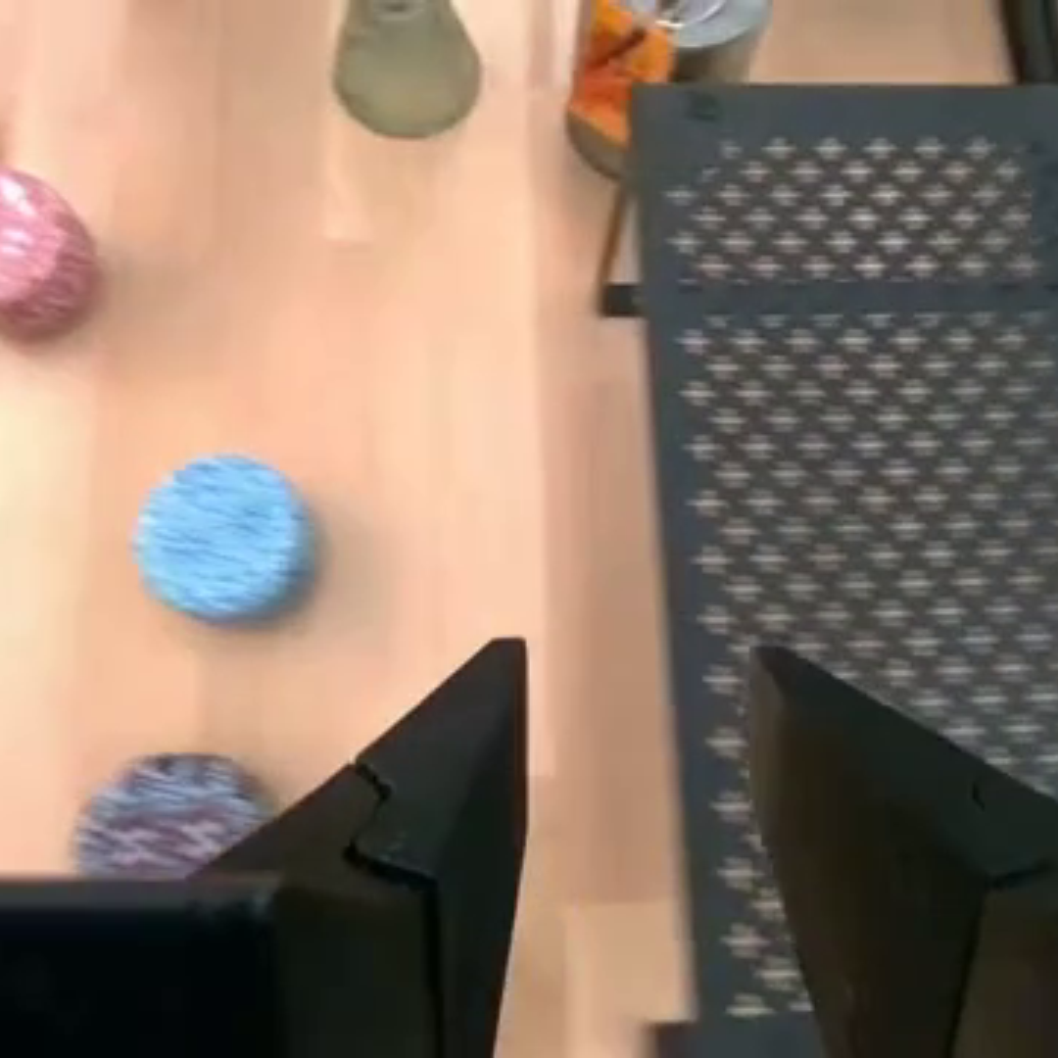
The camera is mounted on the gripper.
**Question:** Can the hand, opened 4.9 cm, get around the blue patterned round tin seen at (227, 536)?
**Answer:** No.

**Question:** Guess how far the blue patterned round tin seen at (227, 536) is from the lens. In centimetres, please.
**Answer:** 35.5

**Question:** Who's closer to the camera, the pink patterned round tin seen at (7, 242) or the purple patterned round tin seen at (174, 815)?
**Answer:** purple patterned round tin

